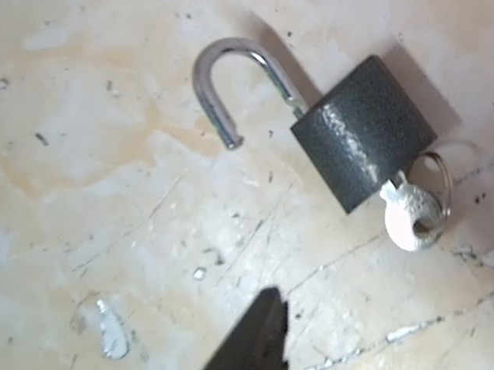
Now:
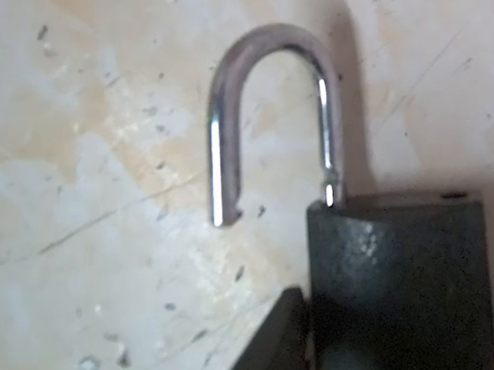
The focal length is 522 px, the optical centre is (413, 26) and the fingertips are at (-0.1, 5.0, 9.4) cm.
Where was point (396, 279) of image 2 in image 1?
[349, 125]
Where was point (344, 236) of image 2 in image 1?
[314, 123]
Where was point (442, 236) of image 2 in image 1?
[359, 86]
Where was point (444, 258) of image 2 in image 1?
[366, 96]
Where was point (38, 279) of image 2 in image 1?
[153, 234]
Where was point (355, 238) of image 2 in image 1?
[319, 120]
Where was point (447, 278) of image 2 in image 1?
[373, 104]
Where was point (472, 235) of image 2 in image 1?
[376, 75]
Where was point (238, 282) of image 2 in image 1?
[271, 183]
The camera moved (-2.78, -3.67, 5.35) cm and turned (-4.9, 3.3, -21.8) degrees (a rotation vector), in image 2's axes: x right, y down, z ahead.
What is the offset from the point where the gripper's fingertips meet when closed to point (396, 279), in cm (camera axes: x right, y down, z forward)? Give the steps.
In image 1: (349, 125)
Lens distortion: small
Corrected for the turn = (349, 125) rotated by (4.9, -3.3, 21.8) degrees = (296, 45)
Shift in y = 45 - 279 = -234 px
Pixels from centre = 45 - 26 = 19 px
Depth = (focal length · move down - pixels from centre · move ahead) / shift = (522 · (-3.67) - 19 · 5.35) / (-234) = (-1915.74 - 101.65) / (-234) = -2017.39 / (-234) = 8.6 cm
Right of the camera ≈ -0.3 cm
Down from the camera ≈ 3.9 cm
From the fingertips = (right, down, depth) - fingertips = (-0.3, 3.9, 8.6) - (-0.1, 5.0, 9.4) = (-0.2, -1.1, -0.8) cm
If I closed now, would that point be between the fingertips? maybe
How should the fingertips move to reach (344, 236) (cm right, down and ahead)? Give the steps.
In image 1: (314, 123)
Lens distortion: small
Corrected for the turn = (314, 123) rotated by (4.9, -3.3, 21.8) degrees = (263, 30)
Shift in y = 30 - 236 = -206 px
Pixels from centre = 30 - 26 = 4 px
Depth = (focal length · move down - pixels from centre · move ahead) / shift = (522 · (-3.67) - 4 · 5.35) / (-206) = (-1915.74 - 21.4) / (-206) = -1937.14 / (-206) = 9.4 cm
Right of the camera ≈ -1.2 cm
Down from the camera ≈ 3.6 cm
From the fingertips = (right, down, depth) - fingertips = (-1.2, 3.6, 9.4) - (-0.1, 5.0, 9.4) = (-1.1, -1.4, 0.0) cm
If I closed now, would that point be between the fingertips? maybe
